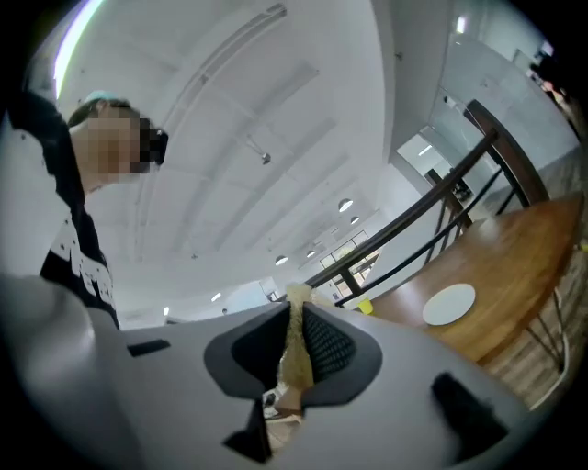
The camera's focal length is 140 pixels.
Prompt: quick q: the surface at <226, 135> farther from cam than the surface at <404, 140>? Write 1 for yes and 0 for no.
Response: 0

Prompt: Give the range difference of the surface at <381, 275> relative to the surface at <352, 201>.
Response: about -11.3 ft

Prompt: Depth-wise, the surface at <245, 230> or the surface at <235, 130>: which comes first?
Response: the surface at <235, 130>

